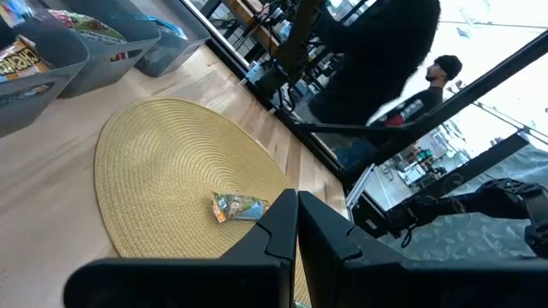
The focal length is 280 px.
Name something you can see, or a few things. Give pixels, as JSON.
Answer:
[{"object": "person", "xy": [432, 72]}]

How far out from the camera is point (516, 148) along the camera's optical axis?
233.0 centimetres

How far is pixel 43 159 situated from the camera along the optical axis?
228mm

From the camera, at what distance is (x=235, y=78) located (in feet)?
2.376

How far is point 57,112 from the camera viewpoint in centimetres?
26.7

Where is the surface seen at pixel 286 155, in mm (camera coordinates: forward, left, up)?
(648, -24, 2)

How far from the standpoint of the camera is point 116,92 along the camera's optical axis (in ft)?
1.135

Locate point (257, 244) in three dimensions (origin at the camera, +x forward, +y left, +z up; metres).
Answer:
(0.063, 0.004, -0.020)

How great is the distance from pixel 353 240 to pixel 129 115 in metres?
0.346

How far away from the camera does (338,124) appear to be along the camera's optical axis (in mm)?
787

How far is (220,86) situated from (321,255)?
0.587m

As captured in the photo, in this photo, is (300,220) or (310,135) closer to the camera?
(300,220)

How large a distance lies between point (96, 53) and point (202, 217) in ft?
0.647

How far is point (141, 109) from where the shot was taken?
0.363 metres

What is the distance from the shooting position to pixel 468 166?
2.402m

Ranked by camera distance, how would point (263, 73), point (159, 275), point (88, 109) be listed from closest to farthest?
point (159, 275)
point (88, 109)
point (263, 73)

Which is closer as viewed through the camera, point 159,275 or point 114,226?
point 159,275

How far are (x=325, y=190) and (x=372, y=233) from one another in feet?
0.978
